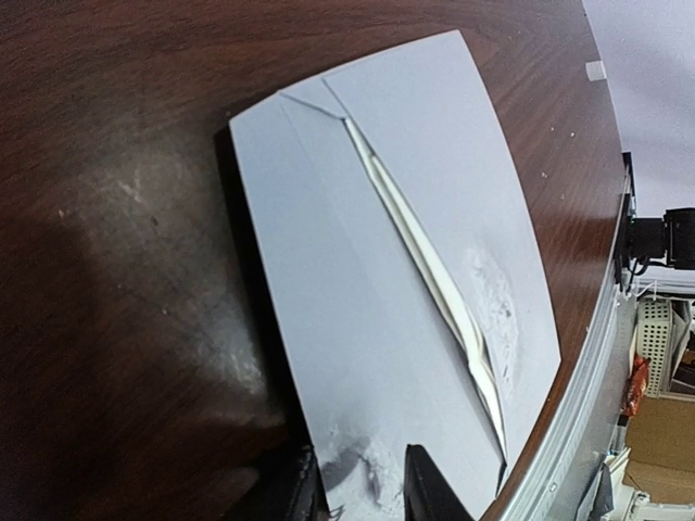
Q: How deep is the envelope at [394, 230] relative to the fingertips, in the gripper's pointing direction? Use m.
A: Close to 0.043 m.
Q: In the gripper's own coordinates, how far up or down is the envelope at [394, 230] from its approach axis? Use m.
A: The gripper should go 0.053 m up.
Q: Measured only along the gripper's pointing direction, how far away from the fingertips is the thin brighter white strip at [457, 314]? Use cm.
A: Close to 5.3 cm.
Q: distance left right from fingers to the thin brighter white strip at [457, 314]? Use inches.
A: It comes to 1.4 in to the right.
